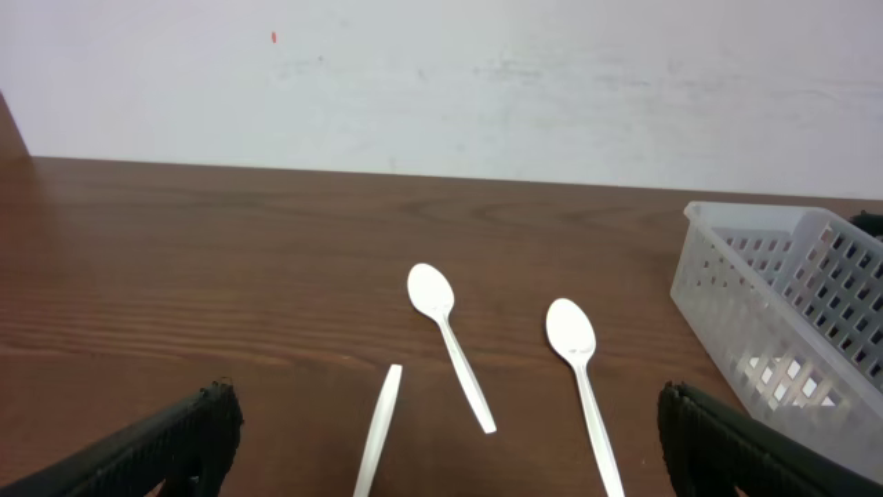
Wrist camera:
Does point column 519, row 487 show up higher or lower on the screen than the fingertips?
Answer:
Lower.
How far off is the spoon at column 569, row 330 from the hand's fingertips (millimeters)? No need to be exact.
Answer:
280 mm.
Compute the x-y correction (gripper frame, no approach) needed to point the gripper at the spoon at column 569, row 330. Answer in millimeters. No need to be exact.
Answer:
99 mm to the right and 142 mm down.
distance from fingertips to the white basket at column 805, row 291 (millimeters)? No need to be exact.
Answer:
427 mm.
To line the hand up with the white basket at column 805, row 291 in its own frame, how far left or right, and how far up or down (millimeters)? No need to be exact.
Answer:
313 mm to the right and 130 mm down.
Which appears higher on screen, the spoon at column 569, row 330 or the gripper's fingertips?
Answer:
The spoon at column 569, row 330.
